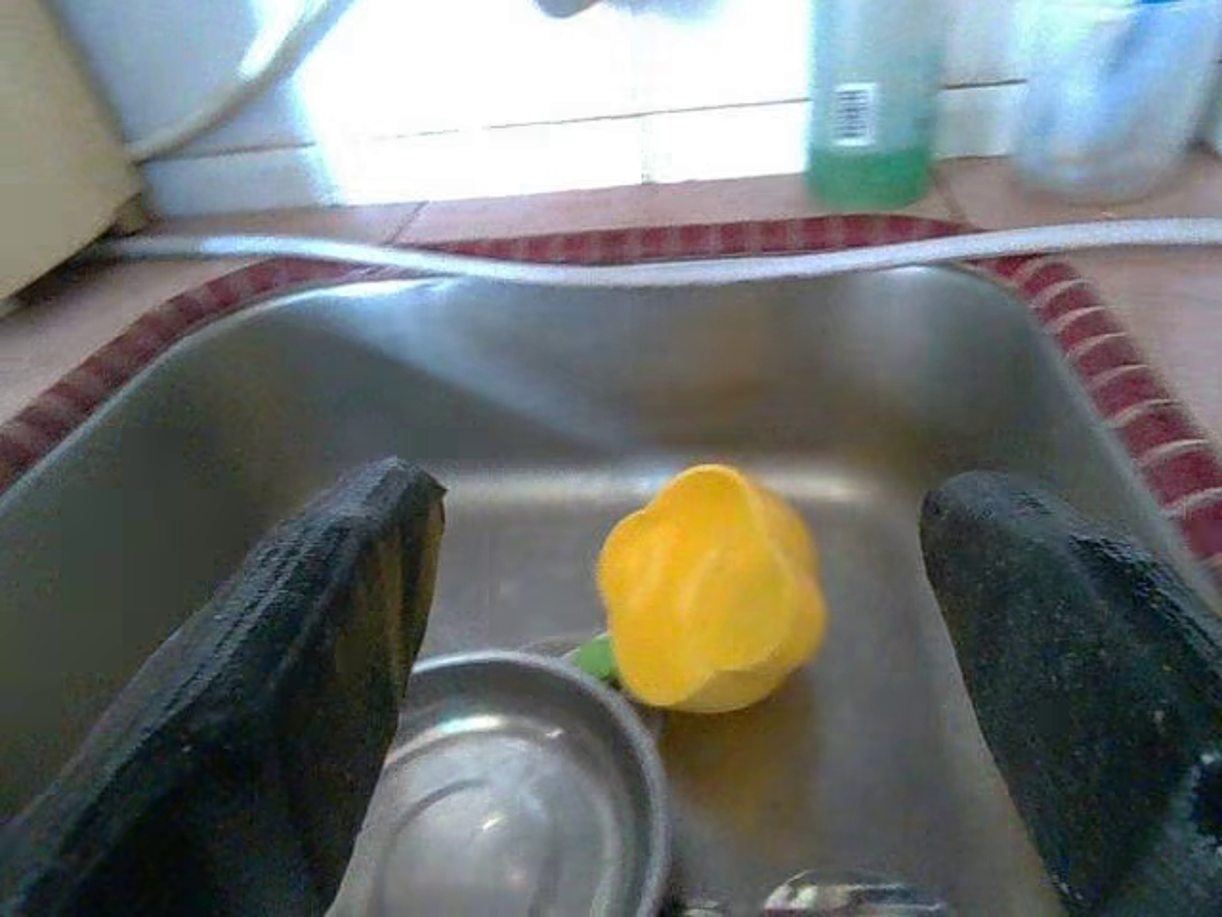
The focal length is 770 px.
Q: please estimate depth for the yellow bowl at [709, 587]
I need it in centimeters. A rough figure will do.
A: about 32 centimeters
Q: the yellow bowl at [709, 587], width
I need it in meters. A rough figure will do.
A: about 0.10 meters
